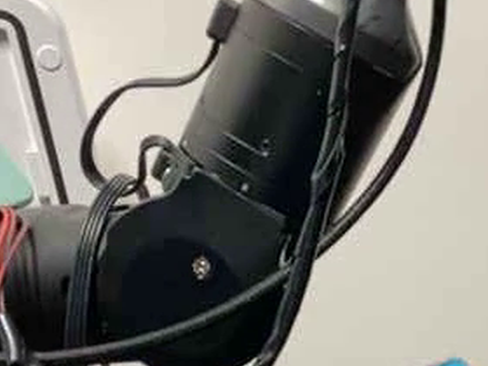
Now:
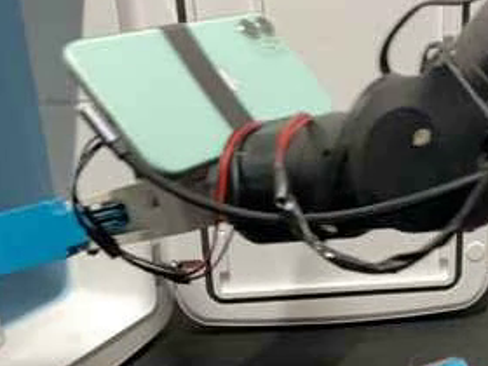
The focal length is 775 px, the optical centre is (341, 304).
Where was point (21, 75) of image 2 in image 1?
out of view
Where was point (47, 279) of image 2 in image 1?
out of view
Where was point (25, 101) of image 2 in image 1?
out of view
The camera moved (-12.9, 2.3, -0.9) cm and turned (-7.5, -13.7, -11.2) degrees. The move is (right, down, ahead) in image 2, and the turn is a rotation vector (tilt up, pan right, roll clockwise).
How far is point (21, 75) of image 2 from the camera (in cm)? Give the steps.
Match in image 1: out of view, so can't triangulate
Depth ≈ 58.7 cm
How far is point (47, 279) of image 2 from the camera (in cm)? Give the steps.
Match in image 1: out of view, so can't triangulate
Depth ≈ 64.2 cm
